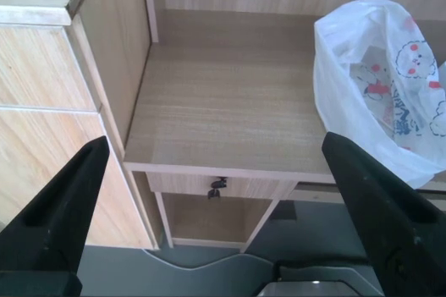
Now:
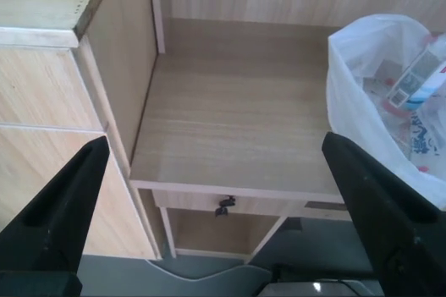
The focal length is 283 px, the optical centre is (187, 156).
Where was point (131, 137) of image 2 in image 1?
[125, 122]
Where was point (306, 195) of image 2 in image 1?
[296, 175]
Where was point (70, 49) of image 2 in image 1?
[63, 27]
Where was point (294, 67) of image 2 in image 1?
[284, 54]
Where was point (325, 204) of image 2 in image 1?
[315, 185]
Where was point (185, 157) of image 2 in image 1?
[178, 140]
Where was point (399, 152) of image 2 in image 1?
[379, 129]
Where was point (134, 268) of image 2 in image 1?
[131, 258]
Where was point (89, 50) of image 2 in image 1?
[82, 30]
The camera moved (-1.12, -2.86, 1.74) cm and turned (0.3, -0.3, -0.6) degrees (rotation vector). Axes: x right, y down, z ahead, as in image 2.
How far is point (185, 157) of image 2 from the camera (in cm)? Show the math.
Match in image 1: (178, 140)
Lens distortion: small
Without the rotation = (178, 140) rotated by (-0.3, 0.3, 0.6) degrees = (180, 141)
Shift in y = 141 − 157 = -16 px
Pixels from centre = 141 − 156 = -15 px
Depth = (focal length × move down − pixels from centre × move ahead) ÷ shift = (283 × (-2.86) − (-15) × 1.74) ÷ (-16) = (-809.38 − (-26.1)) ÷ (-16) = -783.28 ÷ (-16) = 49.0 cm
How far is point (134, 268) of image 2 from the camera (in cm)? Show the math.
Match in image 1: (131, 258)
Lens distortion: small
Without the rotation = (131, 258) rotated by (-0.3, 0.3, 0.6) degrees = (131, 259)
Shift in y = 259 − 268 = -9 px, too small to triangulate
Depth ≈ 105.1 cm
